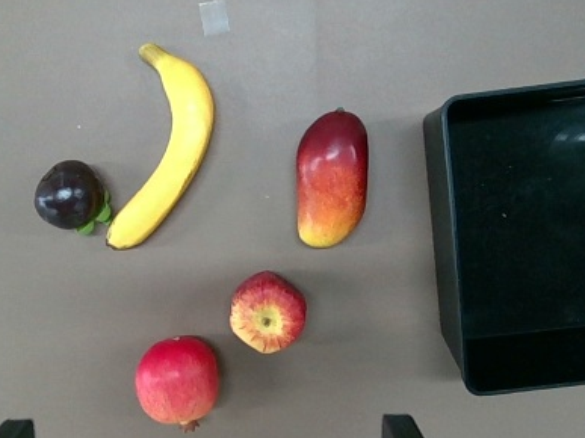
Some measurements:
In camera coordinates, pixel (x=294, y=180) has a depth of 555 millimeters.
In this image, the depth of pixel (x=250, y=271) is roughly 568 millimeters.
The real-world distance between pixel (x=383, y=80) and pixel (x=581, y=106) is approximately 182 millimeters.
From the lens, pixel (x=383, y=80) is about 544 millimeters away.
